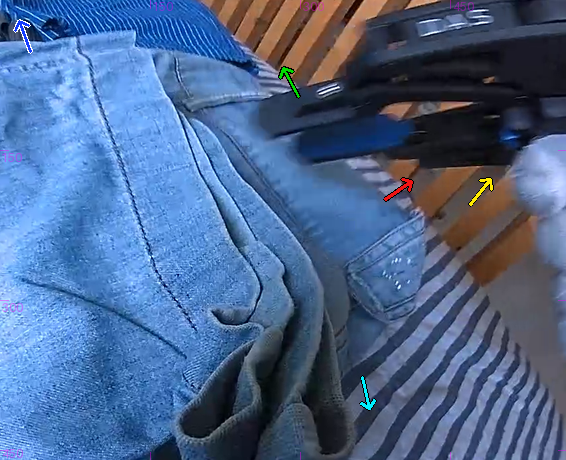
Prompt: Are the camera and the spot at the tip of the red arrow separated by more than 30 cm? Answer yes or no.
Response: yes

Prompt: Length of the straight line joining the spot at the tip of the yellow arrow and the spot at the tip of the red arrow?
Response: approximately 9.9 cm

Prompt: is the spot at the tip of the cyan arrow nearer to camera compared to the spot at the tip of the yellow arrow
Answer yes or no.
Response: yes

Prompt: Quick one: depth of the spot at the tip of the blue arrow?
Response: approximately 20.7 cm

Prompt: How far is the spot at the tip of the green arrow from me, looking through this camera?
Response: approximately 54.5 cm

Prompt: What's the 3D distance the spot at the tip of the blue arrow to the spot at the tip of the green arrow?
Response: approximately 38.7 cm

